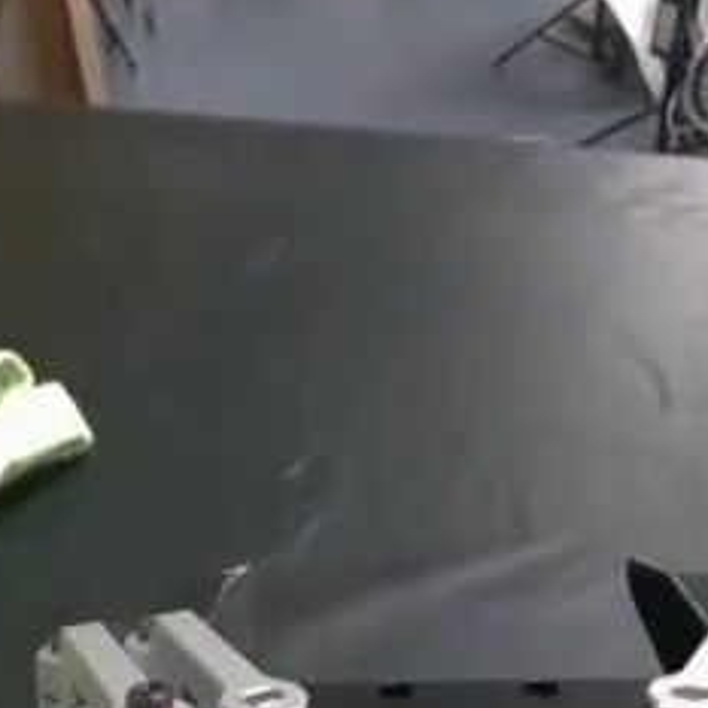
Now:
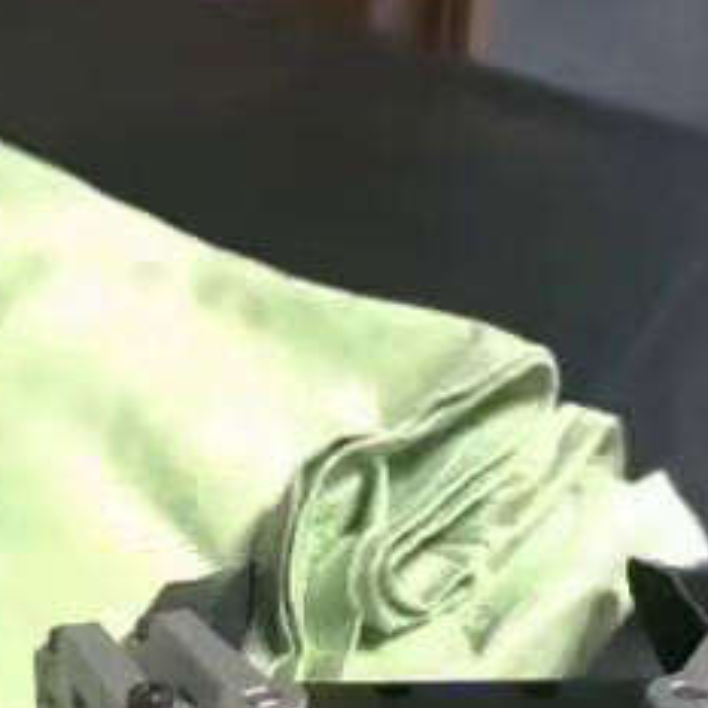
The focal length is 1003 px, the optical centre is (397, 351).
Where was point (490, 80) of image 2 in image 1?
[34, 114]
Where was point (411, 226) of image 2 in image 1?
out of view
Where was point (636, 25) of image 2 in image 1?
[311, 25]
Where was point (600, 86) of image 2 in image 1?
[285, 89]
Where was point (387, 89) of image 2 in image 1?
out of view
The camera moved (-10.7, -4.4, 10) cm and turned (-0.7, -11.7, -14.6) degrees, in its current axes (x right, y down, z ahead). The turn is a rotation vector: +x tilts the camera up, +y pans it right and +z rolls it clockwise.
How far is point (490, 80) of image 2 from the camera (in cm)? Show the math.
Match in image 1: (34, 114)
Lens distortion: small
Corrected for the turn = (34, 114) rotated by (0.7, 11.7, 14.6) degrees = (318, 57)
Disparity in x = 318 - 490 = -172 px
Pixels from centre = 318 - 397 = -79 px
Depth = (focal length * move right - pixels from centre * move ahead) / disparity = (1003 * (-10.7) - (-79) * 10) / (-172) = (-10732.1 - (-790)) / (-172) = -9942.1 / (-172) = 57.8 cm
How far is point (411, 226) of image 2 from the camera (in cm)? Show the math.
Match in image 1: out of view, so can't triangulate
Depth: about 42.2 cm
